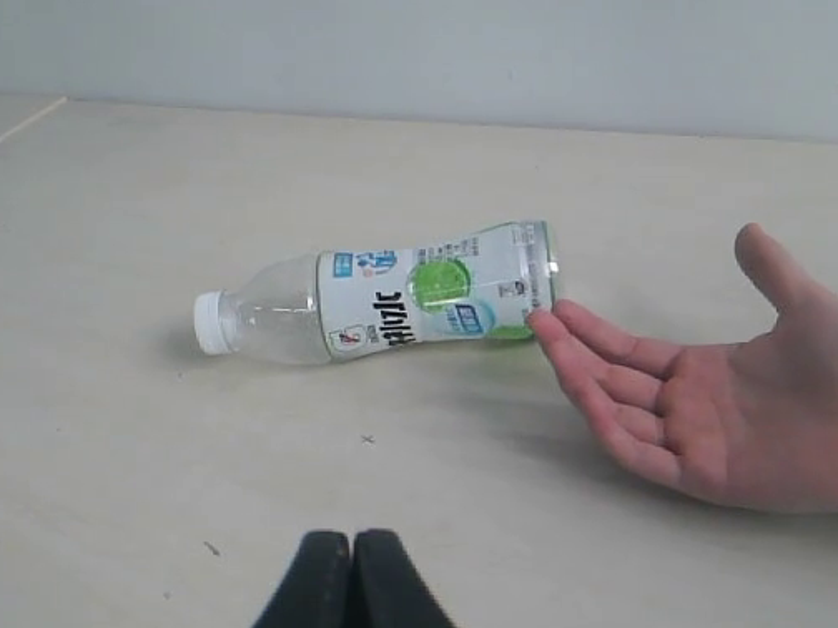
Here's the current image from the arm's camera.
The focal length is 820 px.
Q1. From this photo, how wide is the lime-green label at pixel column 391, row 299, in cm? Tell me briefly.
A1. About 5.8 cm across.

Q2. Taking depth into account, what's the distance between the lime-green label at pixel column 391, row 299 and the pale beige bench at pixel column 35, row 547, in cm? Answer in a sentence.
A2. The distance is about 24.6 cm.

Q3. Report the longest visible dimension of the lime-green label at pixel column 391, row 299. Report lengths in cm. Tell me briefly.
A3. Around 13.4 cm, longest side.

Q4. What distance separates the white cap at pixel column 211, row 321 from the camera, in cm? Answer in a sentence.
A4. The depth is 52.1 cm.

